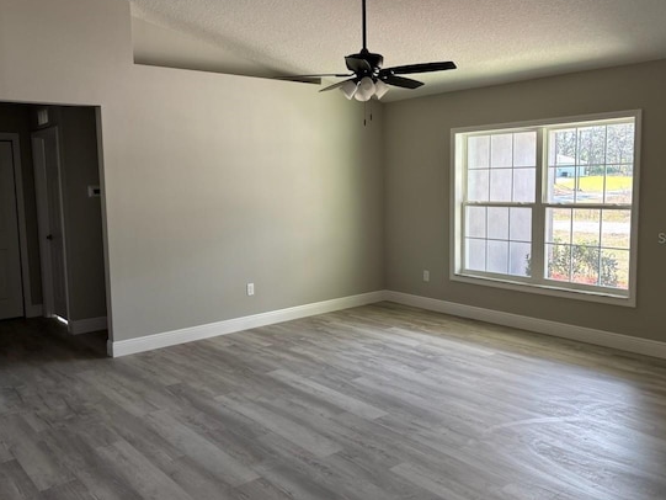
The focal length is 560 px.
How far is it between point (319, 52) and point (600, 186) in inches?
116

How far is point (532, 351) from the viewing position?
500 centimetres

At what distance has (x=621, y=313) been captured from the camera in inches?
198

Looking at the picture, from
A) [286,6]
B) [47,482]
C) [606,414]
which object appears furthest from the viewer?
[286,6]

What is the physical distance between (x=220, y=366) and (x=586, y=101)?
13.2ft

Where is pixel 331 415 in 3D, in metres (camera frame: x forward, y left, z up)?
(3.71, 0.01, -1.10)

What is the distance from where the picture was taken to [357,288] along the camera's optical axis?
6.96 metres

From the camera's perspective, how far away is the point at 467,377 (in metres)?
4.37

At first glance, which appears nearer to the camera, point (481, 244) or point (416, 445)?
point (416, 445)

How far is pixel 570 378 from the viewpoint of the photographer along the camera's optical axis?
14.1 ft

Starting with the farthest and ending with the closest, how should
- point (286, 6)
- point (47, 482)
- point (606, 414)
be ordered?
point (286, 6) > point (606, 414) > point (47, 482)

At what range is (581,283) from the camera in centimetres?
536

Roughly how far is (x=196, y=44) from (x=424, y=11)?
2.47m

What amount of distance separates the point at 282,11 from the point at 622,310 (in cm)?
396

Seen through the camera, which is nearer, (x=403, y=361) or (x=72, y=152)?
(x=403, y=361)

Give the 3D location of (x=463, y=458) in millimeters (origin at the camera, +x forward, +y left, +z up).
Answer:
(3115, -721, -1153)

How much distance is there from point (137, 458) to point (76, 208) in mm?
3497

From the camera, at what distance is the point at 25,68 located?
169 inches

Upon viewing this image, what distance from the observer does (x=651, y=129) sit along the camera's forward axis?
4.70m

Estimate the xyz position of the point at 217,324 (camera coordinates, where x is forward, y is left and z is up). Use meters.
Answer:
(5.64, 1.18, -0.75)

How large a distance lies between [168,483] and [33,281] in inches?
182

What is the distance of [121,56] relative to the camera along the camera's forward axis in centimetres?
480

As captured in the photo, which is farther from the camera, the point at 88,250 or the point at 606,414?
the point at 88,250
